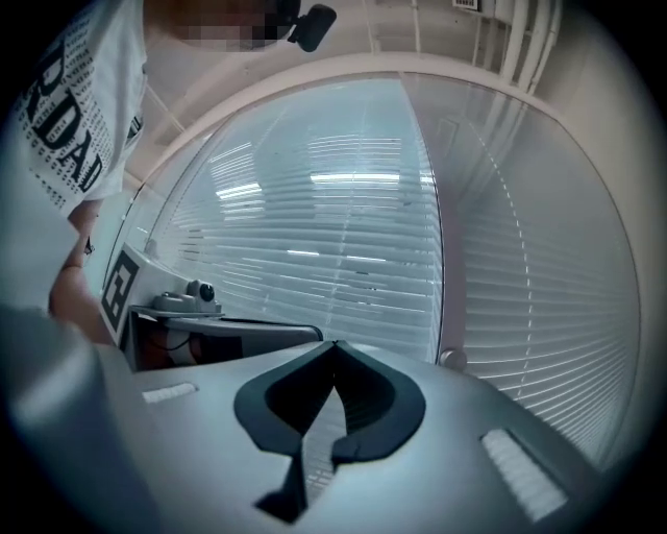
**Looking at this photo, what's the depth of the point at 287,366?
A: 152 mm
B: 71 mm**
B

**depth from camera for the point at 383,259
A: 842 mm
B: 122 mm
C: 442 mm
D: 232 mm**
D

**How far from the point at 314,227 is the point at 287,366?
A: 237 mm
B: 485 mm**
A

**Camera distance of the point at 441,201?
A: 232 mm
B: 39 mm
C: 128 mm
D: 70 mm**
A

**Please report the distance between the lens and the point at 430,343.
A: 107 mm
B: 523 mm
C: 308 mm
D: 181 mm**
D

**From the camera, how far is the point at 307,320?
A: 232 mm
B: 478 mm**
A

